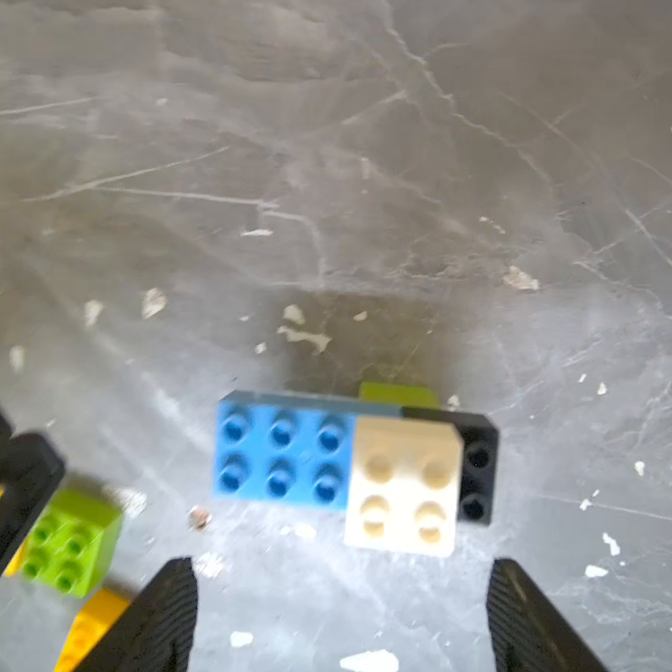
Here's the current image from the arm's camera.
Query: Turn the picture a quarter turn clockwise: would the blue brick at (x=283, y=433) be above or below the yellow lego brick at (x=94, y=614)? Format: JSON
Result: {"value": "below"}
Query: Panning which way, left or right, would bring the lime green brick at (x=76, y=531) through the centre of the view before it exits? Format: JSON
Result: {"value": "left"}
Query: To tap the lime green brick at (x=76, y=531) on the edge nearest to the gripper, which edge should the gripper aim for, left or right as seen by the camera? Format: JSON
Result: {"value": "right"}
